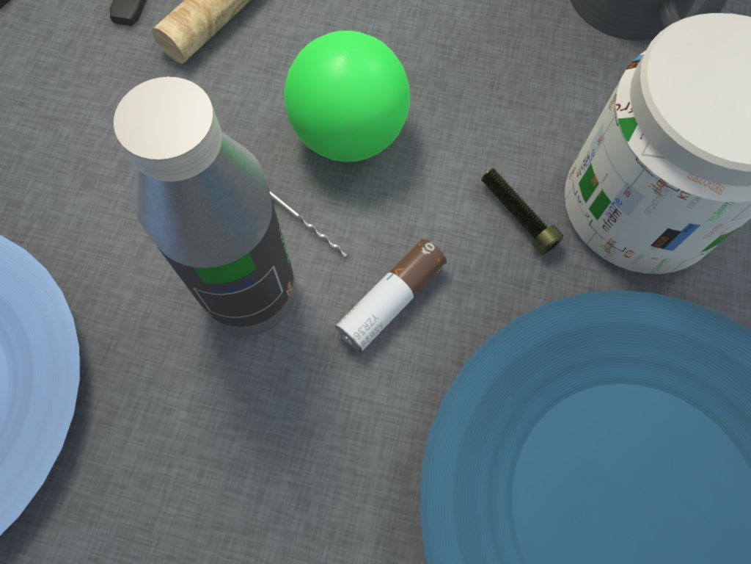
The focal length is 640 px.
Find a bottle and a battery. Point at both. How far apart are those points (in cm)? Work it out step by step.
Bottle: pixel (206, 205), depth ≈ 21.5 cm
Battery: pixel (391, 294), depth ≈ 31.5 cm
Offset across the image ≈ 7.2 cm
Depth offset = 31.5 - 21.5 = 10.0 cm
Distance = √(offset across the image² + depth offset²) = √(7.2² + 10.0²) = 12.3 cm
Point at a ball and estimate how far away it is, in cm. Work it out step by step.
Position in the image: (347, 96)
Opposite edges: (347, 31), (347, 161)
Size in pixels = 161 - 31 = 130 px
Physical size ≈ 6.4 cm
Distance = focal length · physical size / size in pixels = 640 · 6.4 / 130 = 31.5 cm
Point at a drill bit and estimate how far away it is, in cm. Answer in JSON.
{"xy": [306, 223], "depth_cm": 34.6}
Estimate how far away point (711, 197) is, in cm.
26.1
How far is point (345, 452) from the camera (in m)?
0.305
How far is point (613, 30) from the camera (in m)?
0.394
